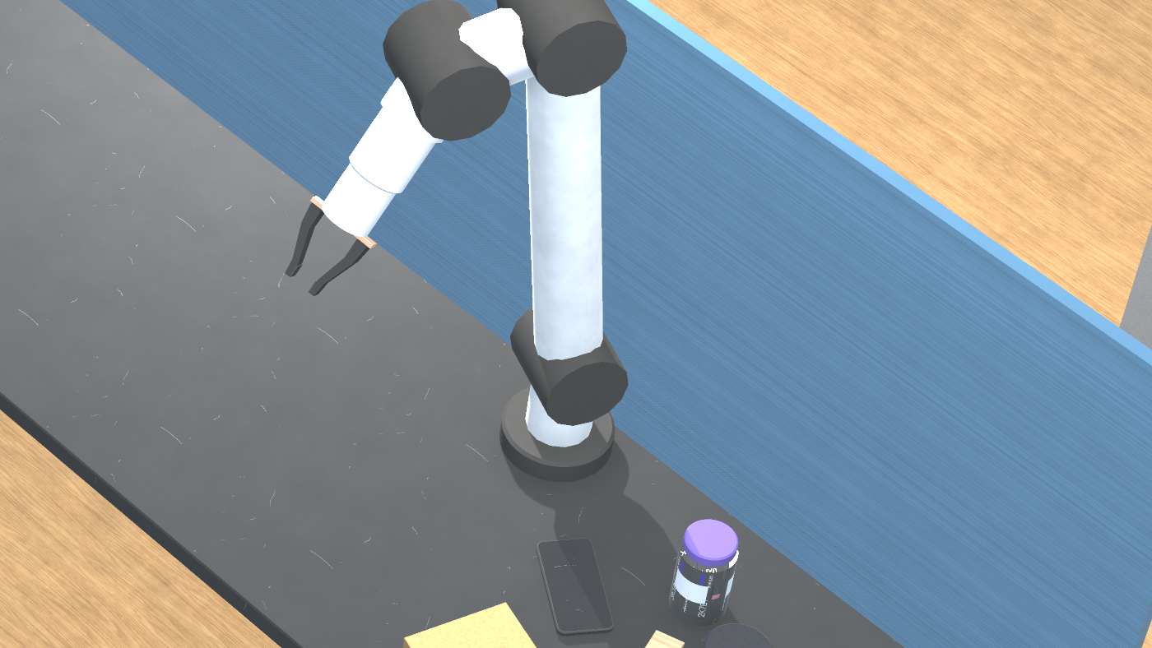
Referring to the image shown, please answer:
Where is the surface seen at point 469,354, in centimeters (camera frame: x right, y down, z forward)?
(-13.3, 3.7, 451.0)

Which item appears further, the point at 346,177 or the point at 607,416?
the point at 607,416

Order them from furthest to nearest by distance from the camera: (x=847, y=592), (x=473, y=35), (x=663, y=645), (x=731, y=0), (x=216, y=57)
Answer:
(x=731, y=0) > (x=216, y=57) > (x=847, y=592) > (x=663, y=645) > (x=473, y=35)

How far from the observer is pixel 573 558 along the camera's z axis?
14.043ft

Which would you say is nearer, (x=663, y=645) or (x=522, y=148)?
(x=663, y=645)

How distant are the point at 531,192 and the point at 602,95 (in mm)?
407

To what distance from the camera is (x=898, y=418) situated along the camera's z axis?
435.9 centimetres

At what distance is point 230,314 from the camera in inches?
177.57

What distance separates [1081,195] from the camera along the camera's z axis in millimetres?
6268

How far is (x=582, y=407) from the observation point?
14.104 feet

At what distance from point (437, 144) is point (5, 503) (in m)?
1.12

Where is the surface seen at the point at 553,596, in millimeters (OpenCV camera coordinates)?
(-26, 319, 4235)

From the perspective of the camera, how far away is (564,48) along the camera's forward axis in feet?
12.64

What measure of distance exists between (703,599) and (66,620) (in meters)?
1.46

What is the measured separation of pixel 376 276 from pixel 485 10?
36.4cm

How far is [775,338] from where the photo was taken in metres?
4.45

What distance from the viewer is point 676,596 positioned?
422.0 cm
